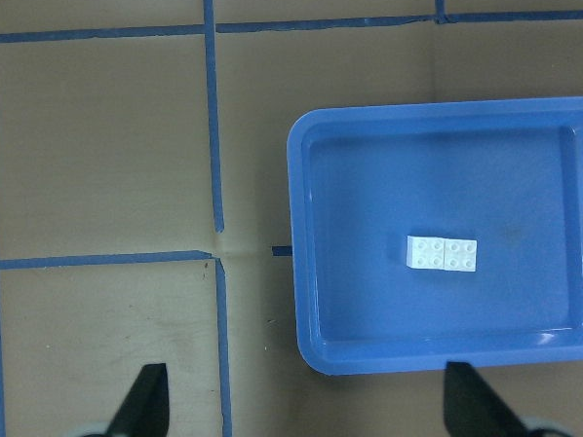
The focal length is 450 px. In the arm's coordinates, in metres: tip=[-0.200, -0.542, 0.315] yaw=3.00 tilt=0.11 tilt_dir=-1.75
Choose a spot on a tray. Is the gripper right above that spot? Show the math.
Tray: pixel (295, 252)
Going straight down, the gripper lands at: (284, 260)
Offset right in the picture ≈ 0.010 m
Offset up in the picture ≈ 0.012 m
Picture right, in the arm's axes = (cos(yaw), sin(yaw)) = (cos(3.00), sin(3.00)) = (-0.990, 0.141)
Picture up, in the arm's axes = (-sin(yaw), cos(yaw)) = (-0.141, -0.990)
Move = offset right * picture right + offset up * picture up = 0.010 * (-0.990, 0.141) + 0.012 * (-0.141, -0.990) = (-0.012, -0.010) m
Target = tip + move = (-0.200, -0.542) + (-0.012, -0.010) = (-0.212, -0.552) m
Distance to move = sqrt((-0.012)^2 + (-0.010)^2) = 0.016 m
Lined up (within 0.02 m)? 0.016 < 0.02, so yes
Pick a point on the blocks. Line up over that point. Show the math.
Blocks: pixel (442, 252)
Going straight down, the gripper lands at: (284, 260)
Offset right in the picture ≈ 0.161 m
Offset up in the picture ≈ 0.010 m
Picture right, in the arm's axes = (cos(yaw), sin(yaw)) = (cos(3.00), sin(3.00)) = (-0.990, 0.141)
Picture up, in the arm's axes = (-sin(yaw), cos(yaw)) = (-0.141, -0.990)
Move = offset right * picture right + offset up * picture up = 0.161 * (-0.990, 0.141) + 0.010 * (-0.141, -0.990) = (-0.161, 0.013) m
Target = tip + move = (-0.200, -0.542) + (-0.161, 0.013) = (-0.361, -0.529) m
Distance to move = sqrt((-0.161)^2 + 0.013^2) = 0.162 m
Already lined up (within 0.02 m)? 0.162 >= 0.02, so no
